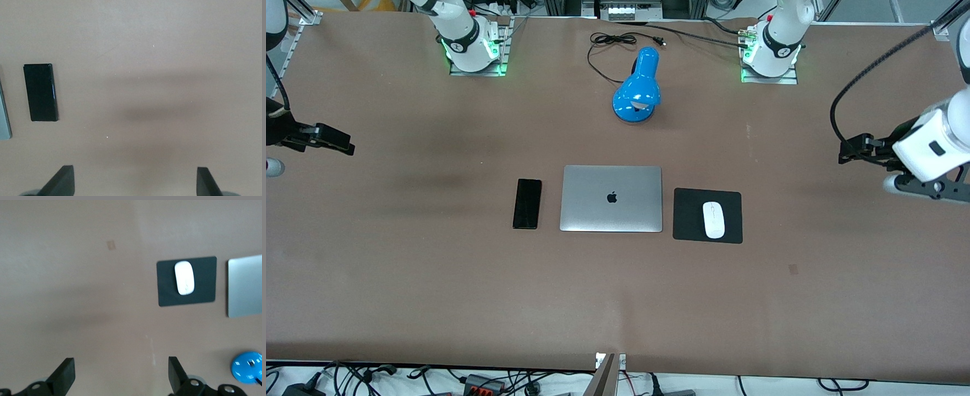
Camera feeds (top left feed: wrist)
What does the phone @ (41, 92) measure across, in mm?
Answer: about 75 mm
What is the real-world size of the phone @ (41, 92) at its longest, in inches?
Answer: about 6.2 in
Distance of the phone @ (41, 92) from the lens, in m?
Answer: about 0.551 m
